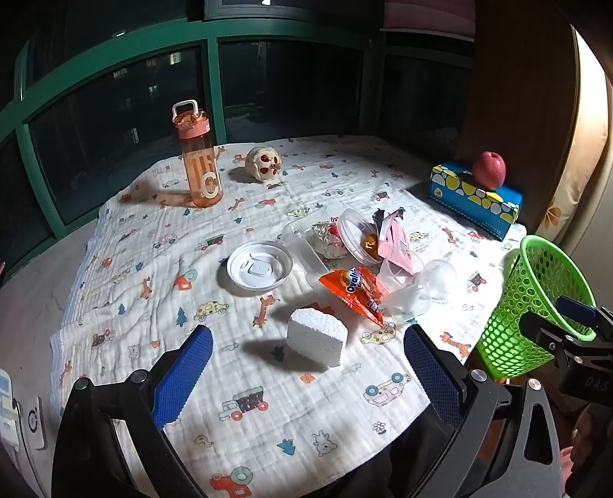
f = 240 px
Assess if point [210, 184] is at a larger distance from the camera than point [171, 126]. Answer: No.
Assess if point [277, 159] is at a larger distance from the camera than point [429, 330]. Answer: Yes.
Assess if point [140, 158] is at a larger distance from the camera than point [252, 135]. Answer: No.
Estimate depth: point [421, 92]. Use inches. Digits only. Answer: 24.2
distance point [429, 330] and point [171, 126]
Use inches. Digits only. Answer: 30.1
